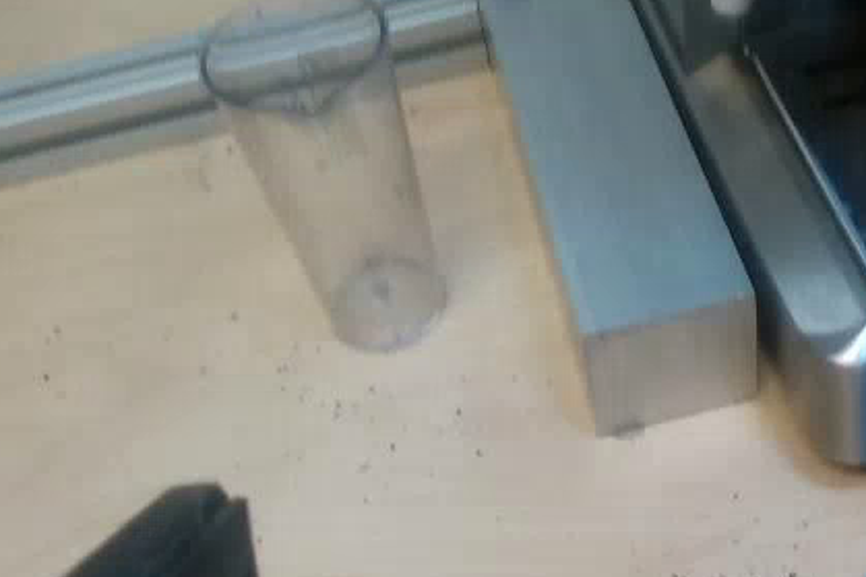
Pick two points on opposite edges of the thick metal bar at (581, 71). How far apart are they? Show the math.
Actual span ≈ 5.0 cm
Edge pixels: (508, 93), (651, 52)
Span in the image = √((651 − 508)² + (93 − 52)²) = 149 px
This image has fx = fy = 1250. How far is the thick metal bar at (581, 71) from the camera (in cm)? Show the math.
Depth = focal length × actual span / span in the image = 1250 × 5.0 / 149 = 41.9 cm
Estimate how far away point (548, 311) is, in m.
0.423
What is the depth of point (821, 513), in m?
0.360
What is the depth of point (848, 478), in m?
0.366
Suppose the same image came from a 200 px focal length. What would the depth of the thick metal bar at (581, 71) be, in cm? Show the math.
Depth = focal length × actual span / span in the image = 200 × 5.0 / 149 = 6.7 cm
